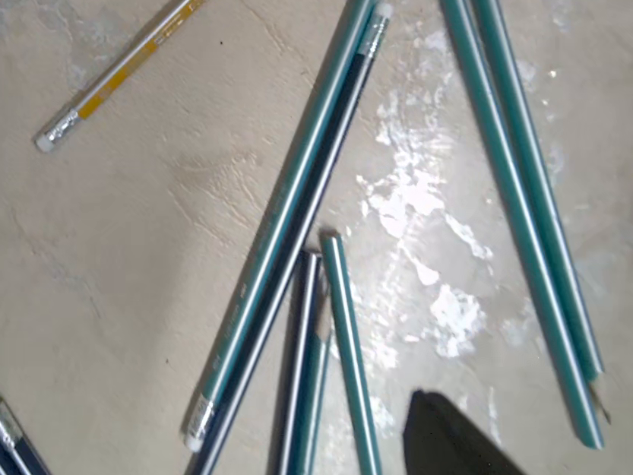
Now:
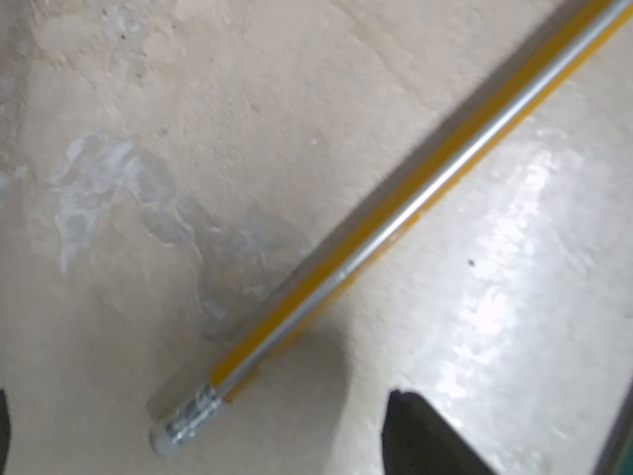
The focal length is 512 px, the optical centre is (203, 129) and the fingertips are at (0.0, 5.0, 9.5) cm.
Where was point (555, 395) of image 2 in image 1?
[263, 118]
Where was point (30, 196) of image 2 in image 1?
out of view
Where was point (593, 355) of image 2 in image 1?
[284, 95]
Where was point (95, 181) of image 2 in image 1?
out of view
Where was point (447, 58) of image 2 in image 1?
out of view
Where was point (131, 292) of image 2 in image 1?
[29, 59]
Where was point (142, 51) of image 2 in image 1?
out of view
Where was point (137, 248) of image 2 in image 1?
[34, 32]
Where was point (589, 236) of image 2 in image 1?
[281, 28]
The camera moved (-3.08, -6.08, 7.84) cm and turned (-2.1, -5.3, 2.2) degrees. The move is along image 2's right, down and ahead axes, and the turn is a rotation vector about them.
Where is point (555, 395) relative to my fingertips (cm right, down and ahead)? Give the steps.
In image 1: (263, 118)
Lens distortion: small
Corrected for the turn = (263, 118) rotated by (2.1, 5.3, -2.2) degrees = (311, 96)
Parallax in y = 96 - 395 = -299 px
Pixels from centre = 96 - 129 = -33 px
Depth = (focal length · move down - pixels from centre · move ahead) / parallax = (512 · (-6.08) - (-33) · 7.84) / (-299) = (-3112.96 - (-258.72)) / (-299) = -2854.24 / (-299) = 9.5 cm
Right of the camera ≈ 6.6 cm
Down from the camera ≈ 4.6 cm
Offset = (right, down, depth) - fingertips = (6.6, 4.6, 9.5) - (0.0, 5.0, 9.5) = (6.6, -0.4, 0.0) cm
Would the fingertips close on that exact spot? no
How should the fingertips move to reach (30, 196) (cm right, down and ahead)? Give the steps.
In image 1: out of view, so can't triangulate
Depth by eye ≈ 10.9 cm
Right of the camera = (x - centre x) · depth / focal length = (30 - 203) · 10.9 / 512 = -3.7 cm
Down from the camera = (y - centre y) · depth / focal length = (196 - 129) · 10.9 / 512 = 1.4 cm
Offset = (right, down, depth) - fingertips = (-3.7, 1.4, 10.9) - (0.0, 5.0, 9.5) = (-3.7, -3.6, 1.4) cm
Would the fingertips close on that exact spot? no
